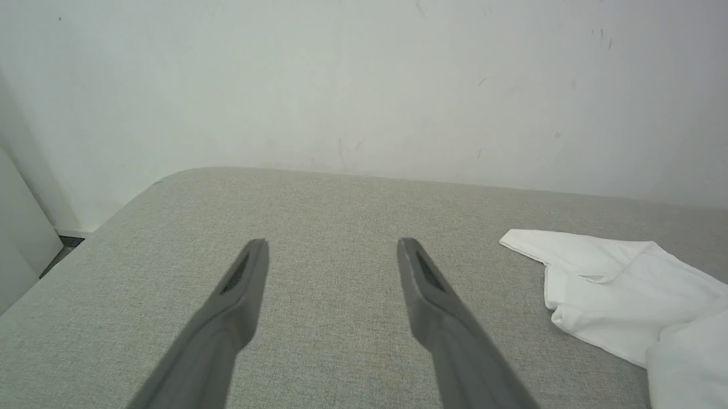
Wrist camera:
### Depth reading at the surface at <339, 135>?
62.4 cm

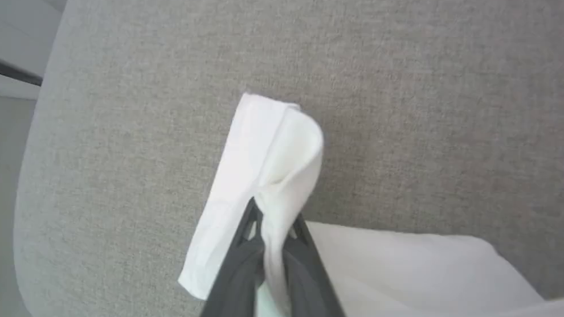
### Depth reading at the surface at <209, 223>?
14.0 cm

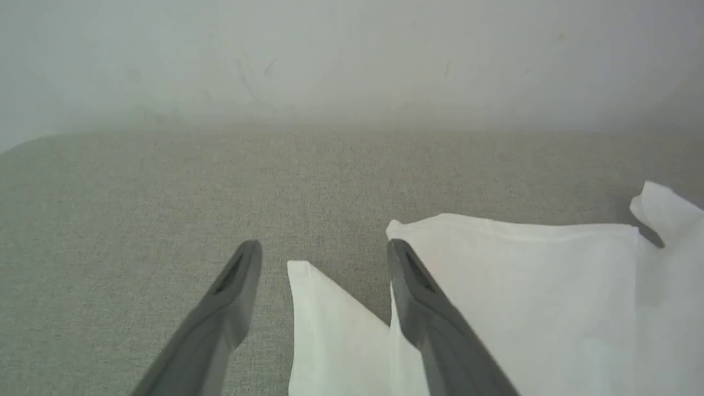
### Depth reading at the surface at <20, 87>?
39.8 cm

